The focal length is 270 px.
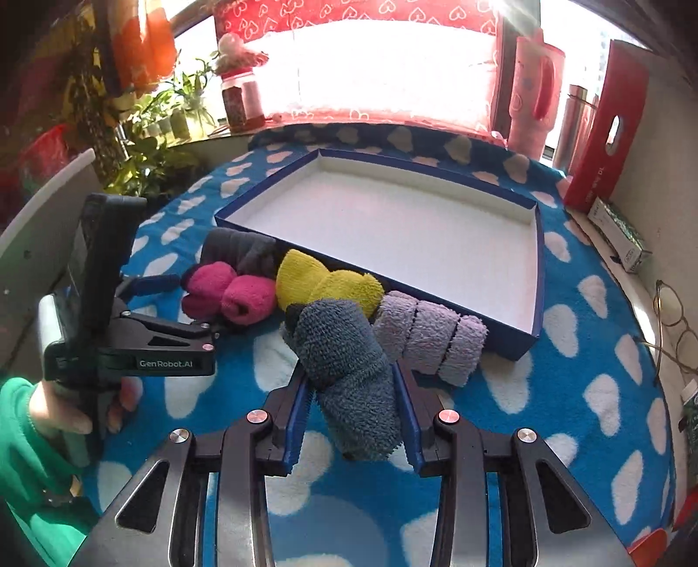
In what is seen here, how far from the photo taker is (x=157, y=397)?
0.163 metres

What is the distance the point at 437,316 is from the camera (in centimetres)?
15.4

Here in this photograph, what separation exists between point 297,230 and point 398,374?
0.734ft

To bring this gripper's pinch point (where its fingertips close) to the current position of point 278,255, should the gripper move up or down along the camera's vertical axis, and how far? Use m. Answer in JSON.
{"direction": "up", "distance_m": 0.069}

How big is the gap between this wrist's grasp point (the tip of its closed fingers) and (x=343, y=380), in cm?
2.8

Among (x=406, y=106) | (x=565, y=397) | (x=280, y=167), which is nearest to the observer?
(x=565, y=397)

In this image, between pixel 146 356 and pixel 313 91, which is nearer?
pixel 146 356

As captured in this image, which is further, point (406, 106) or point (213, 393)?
point (406, 106)

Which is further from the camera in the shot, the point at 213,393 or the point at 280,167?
the point at 280,167

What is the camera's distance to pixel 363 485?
12.9 cm

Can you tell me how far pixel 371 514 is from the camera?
11.7 cm

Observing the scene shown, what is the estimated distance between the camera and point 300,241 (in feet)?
0.900

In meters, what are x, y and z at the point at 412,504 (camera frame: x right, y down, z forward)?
(0.037, 0.123, 0.119)

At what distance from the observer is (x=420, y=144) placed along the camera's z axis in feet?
1.396

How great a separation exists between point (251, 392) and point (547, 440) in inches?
8.47

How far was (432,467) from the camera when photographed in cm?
6.6

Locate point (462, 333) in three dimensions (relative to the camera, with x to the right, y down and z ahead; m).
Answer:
(0.067, 0.023, 0.148)

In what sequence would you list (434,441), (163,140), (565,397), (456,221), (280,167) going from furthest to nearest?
1. (163,140)
2. (280,167)
3. (456,221)
4. (565,397)
5. (434,441)

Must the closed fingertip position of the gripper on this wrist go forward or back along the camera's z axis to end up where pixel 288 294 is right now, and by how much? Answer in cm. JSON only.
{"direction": "forward", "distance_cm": 6.3}

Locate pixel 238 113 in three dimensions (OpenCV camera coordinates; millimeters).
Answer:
(-293, -478, 545)

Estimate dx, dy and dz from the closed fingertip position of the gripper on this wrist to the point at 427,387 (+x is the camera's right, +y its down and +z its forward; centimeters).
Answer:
(5.2, 2.6, 4.0)

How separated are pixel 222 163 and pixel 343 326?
2.520 ft

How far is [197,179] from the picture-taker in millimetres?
695

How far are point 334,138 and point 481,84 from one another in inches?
13.85

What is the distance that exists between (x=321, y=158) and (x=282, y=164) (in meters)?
0.094

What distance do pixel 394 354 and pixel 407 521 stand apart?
10.8 cm

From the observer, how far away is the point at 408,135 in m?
0.421
